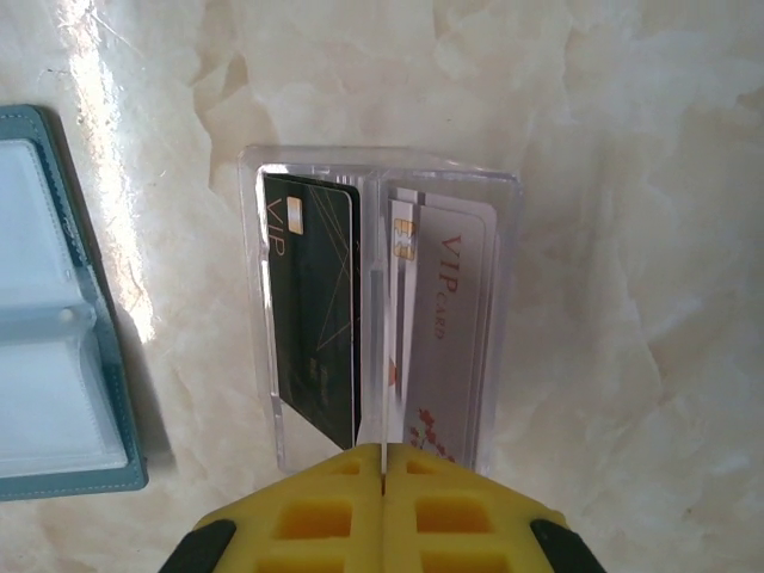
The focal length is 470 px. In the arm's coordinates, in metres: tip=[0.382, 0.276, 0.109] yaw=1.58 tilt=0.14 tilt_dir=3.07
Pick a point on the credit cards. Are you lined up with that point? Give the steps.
Credit cards: at (314, 312)
Spot straight below the gripper: (381, 357)
Error right in the image ≈ -0.021 m
Error up in the image ≈ 0.010 m
Image right, in the arm's axes = (cos(yaw), sin(yaw)) = (cos(1.58), sin(1.58)) = (-0.009, 1.000)
Image up, in the arm's axes = (-sin(yaw), cos(yaw)) = (-1.000, -0.009)
Move = error right × image right + error up × image up = -0.021 × (-0.009, 1.000) + 0.010 × (-1.000, -0.009) = (-0.010, -0.021) m
Target = tip + move = (0.382, 0.276) + (-0.010, -0.021) = (0.372, 0.255) m
Distance to move = √((-0.010)² + (-0.021)²) = 0.023 m
Lined up (within 0.02 m)? 0.023 ≥ 0.02, so no
